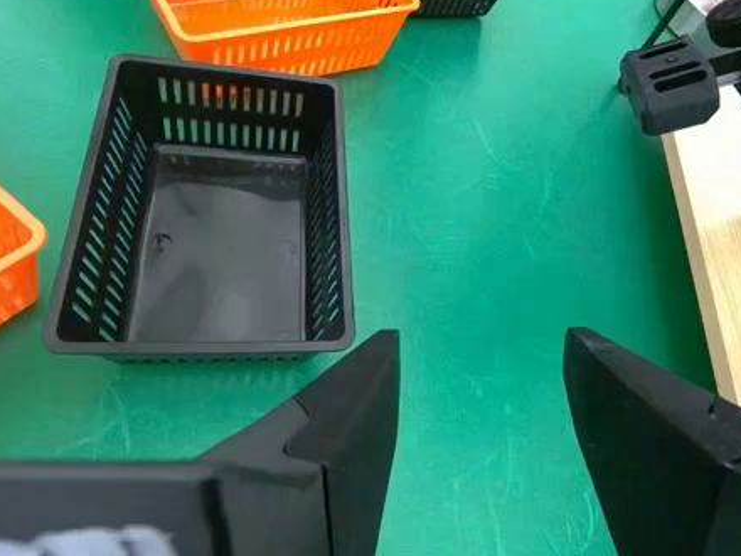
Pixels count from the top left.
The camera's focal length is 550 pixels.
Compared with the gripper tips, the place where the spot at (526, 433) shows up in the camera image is lower.
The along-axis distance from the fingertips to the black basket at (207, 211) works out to 18.3 cm.
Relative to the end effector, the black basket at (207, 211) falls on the left.
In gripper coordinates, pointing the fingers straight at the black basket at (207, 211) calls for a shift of 12.7 cm left and 2.3 cm down.
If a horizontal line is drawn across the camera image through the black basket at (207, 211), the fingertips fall below it.
